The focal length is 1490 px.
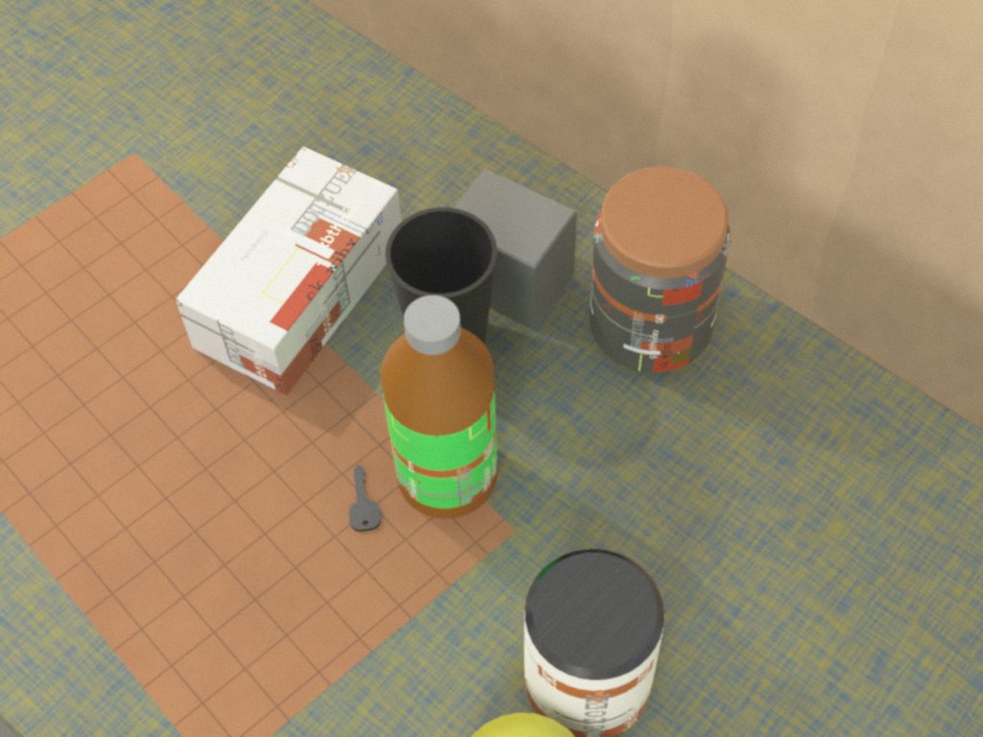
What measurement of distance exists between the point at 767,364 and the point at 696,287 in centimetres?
11.3

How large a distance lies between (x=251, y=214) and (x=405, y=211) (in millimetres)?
123

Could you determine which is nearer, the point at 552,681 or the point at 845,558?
the point at 552,681

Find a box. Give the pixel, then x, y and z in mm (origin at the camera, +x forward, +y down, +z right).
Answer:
(291, 270), at (965, -64, -130)

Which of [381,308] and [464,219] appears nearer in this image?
[464,219]

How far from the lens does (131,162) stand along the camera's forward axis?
1092mm

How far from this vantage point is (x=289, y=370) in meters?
0.97

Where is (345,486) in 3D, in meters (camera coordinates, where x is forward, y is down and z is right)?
(0.948, 0.075, -0.093)

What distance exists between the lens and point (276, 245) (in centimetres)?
97.6

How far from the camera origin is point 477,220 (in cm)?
92.7

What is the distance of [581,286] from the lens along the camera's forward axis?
3.366ft

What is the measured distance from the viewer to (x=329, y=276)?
963 millimetres

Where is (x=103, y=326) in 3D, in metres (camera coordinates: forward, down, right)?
(1.016, -0.029, -0.266)

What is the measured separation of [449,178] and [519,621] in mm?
345

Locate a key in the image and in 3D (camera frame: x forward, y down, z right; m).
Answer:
[363, 506], at (0.937, 0.087, -0.081)

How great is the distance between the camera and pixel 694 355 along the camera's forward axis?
0.98 m

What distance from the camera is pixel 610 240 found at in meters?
0.90

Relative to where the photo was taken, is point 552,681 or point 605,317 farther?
point 605,317

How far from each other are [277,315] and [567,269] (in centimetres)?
20.1
